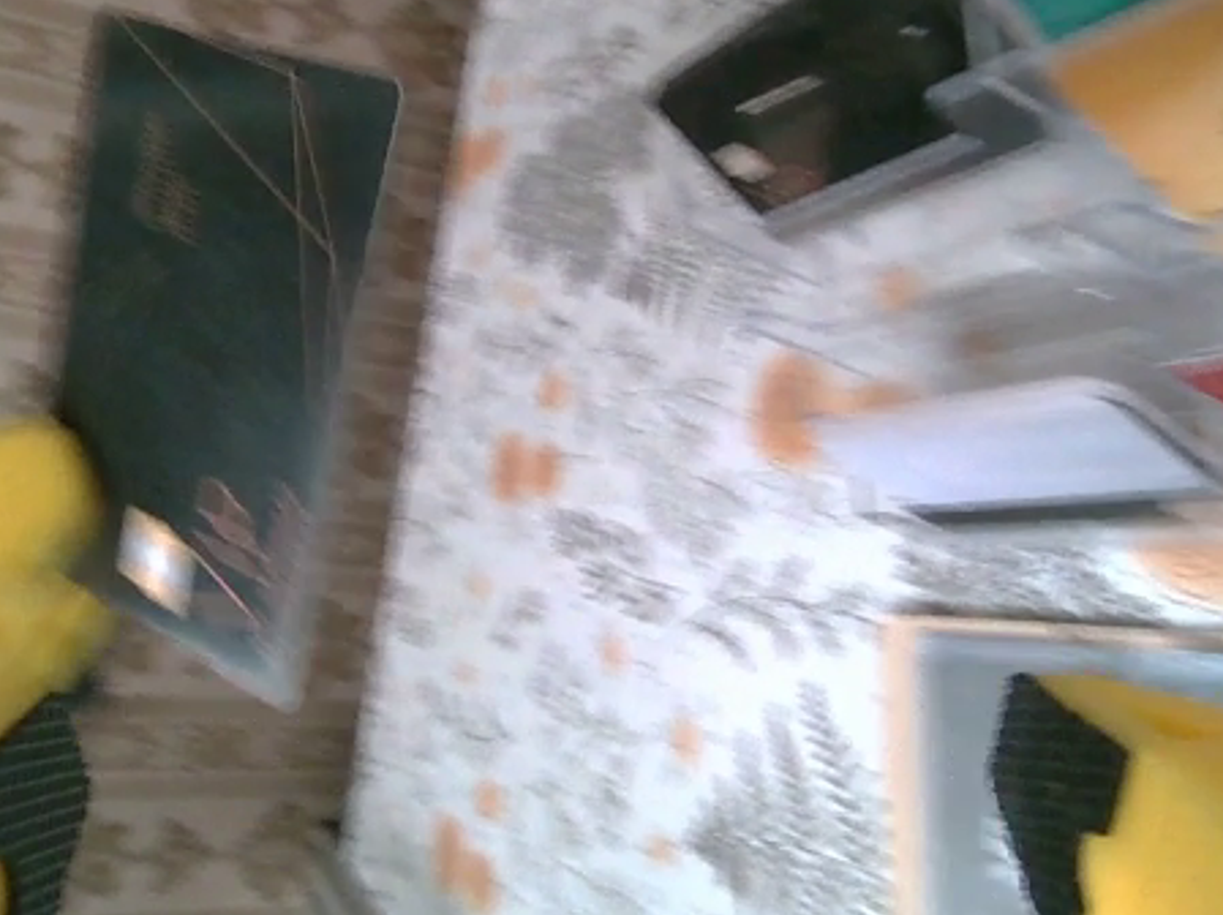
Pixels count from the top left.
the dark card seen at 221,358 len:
3.3 in
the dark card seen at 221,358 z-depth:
5.6 in
